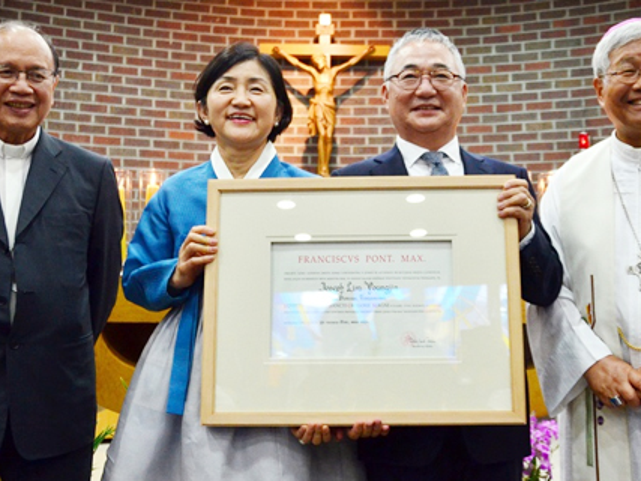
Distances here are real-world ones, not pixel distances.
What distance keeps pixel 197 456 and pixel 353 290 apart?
533 millimetres

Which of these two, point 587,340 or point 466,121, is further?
point 466,121

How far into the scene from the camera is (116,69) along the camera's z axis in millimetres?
6390

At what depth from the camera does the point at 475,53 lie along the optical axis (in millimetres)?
6478

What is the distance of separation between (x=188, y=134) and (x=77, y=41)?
1.12m

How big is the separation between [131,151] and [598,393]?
502cm

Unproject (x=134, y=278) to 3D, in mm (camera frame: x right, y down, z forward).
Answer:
(-464, 95, 1973)

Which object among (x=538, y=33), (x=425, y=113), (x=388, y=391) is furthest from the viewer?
(x=538, y=33)

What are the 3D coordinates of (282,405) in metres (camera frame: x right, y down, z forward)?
(-0.09, 0.38, 1.81)

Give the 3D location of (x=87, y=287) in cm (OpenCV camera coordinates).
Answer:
(-63, 13, 214)

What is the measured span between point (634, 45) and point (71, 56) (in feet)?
16.9

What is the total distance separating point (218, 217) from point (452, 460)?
2.79ft

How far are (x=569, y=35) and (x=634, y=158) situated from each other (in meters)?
4.46

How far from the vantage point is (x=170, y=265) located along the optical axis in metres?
1.92

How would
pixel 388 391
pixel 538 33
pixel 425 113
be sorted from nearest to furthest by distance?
pixel 388 391 → pixel 425 113 → pixel 538 33

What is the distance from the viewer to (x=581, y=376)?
2.06 m

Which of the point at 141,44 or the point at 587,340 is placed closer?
the point at 587,340

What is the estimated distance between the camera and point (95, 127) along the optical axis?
6290 millimetres

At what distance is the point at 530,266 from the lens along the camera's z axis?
6.44ft

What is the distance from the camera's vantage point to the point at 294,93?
21.6ft

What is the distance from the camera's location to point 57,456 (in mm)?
2027

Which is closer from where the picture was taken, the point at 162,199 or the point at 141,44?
the point at 162,199

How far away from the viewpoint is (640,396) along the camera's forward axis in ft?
6.45
